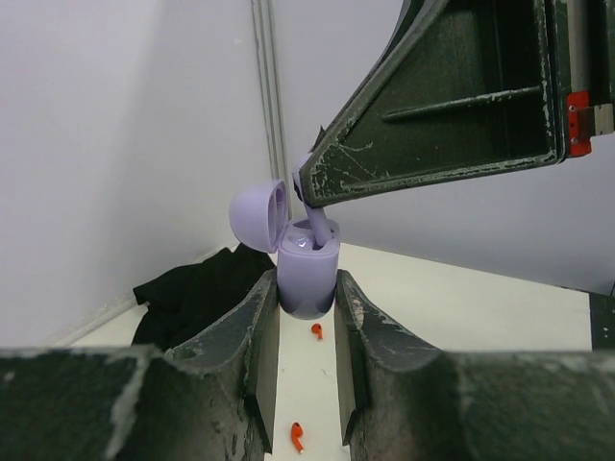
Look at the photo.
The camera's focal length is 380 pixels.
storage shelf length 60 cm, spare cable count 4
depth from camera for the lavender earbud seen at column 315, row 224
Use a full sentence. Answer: The picture puts the lavender earbud seen at column 315, row 224 at a depth of 125 millimeters.
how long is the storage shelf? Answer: 60 cm
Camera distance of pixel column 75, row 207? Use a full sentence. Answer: From the viewpoint of this photo, pixel column 75, row 207 is 578 millimeters away.
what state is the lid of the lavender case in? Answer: The lid is flipped open.
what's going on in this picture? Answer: Gripper jaws hold a small lavender case over a white table while a second dark gripper reaches in from the upper right, with a black cloth and two small red items on the table.
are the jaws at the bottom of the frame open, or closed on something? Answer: closed on something
